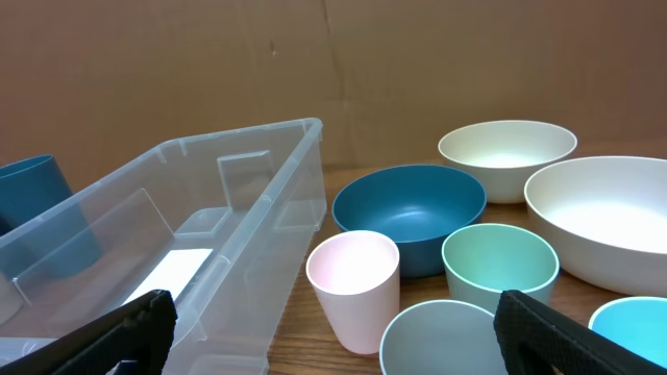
(1) camera to the spot at pixel (249, 255) distance pls
[cm] Roughly is fine.
Solution: 26
(2) Could you estimate how far the spot at pixel (193, 84) is from the camera in cm? Roughly is fine.
Solution: 62
(3) Any idea how far the spot at pixel (428, 91) is from the spot at pixel (65, 260) in cm? Roughly is fine.
Solution: 55
(4) What's the spatial distance between the spot at pixel (137, 224) and the spot at pixel (556, 173) in cm? Roughly is fine.
Solution: 53
